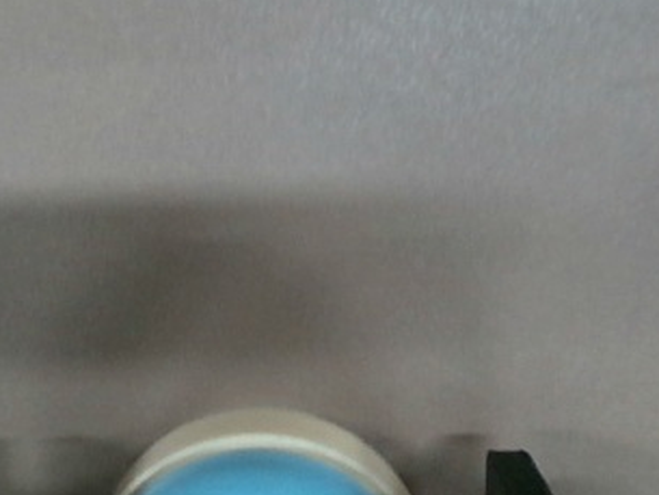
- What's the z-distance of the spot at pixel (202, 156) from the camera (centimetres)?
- 15.3 cm.
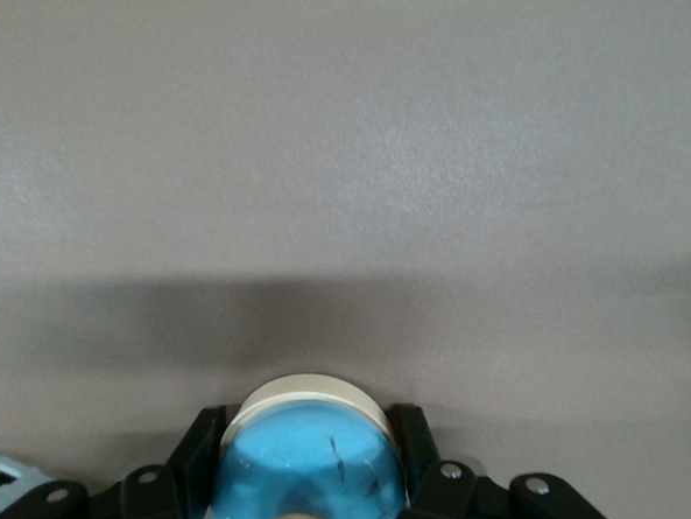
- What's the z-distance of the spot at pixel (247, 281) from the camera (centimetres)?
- 15.3 cm.
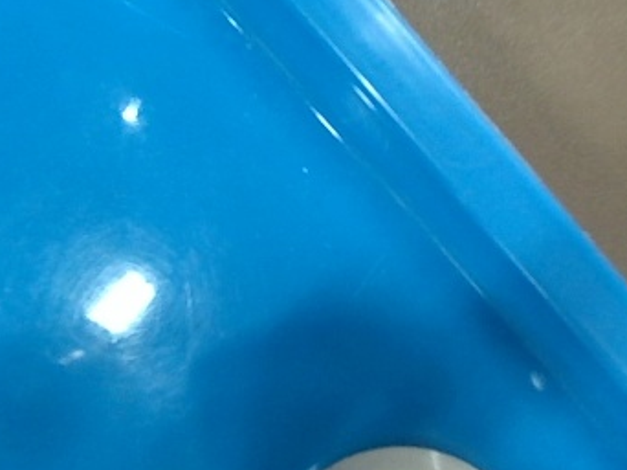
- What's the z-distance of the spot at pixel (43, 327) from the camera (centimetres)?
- 17.7 cm.
